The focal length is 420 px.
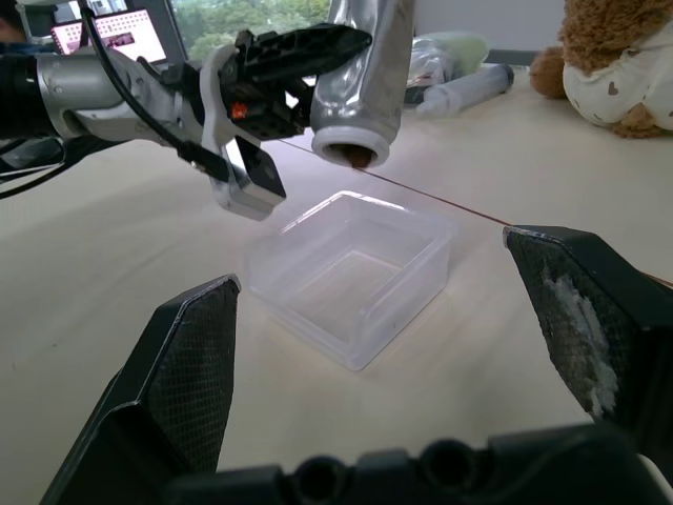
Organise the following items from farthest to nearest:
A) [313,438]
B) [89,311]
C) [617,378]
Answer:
[89,311] → [313,438] → [617,378]

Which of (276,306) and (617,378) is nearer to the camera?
(617,378)

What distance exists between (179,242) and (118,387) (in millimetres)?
324

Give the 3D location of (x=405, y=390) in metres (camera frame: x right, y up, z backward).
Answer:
(0.037, -0.068, -0.202)

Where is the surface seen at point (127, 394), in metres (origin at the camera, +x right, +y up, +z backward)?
(-0.029, -0.021, -0.060)

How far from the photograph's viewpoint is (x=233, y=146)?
0.247m

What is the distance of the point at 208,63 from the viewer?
9.95 inches

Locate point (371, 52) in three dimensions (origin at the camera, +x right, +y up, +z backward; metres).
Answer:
(0.022, 0.104, -0.216)

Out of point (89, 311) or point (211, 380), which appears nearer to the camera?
point (211, 380)

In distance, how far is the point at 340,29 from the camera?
21.8cm

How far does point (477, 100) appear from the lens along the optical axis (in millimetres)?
542

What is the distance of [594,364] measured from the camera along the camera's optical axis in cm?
6.6

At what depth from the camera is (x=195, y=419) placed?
0.069 meters

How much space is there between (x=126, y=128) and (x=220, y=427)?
255 mm

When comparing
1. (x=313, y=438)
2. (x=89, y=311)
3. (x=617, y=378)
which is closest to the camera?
(x=617, y=378)

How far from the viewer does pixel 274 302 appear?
238mm

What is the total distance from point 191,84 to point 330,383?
206 millimetres

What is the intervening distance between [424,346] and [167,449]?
180 millimetres

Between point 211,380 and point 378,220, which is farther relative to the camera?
point 378,220

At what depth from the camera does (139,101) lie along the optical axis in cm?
26.1

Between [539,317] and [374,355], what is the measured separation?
5.54 inches

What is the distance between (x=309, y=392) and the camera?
20.7 cm

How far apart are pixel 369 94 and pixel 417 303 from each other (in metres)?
0.120
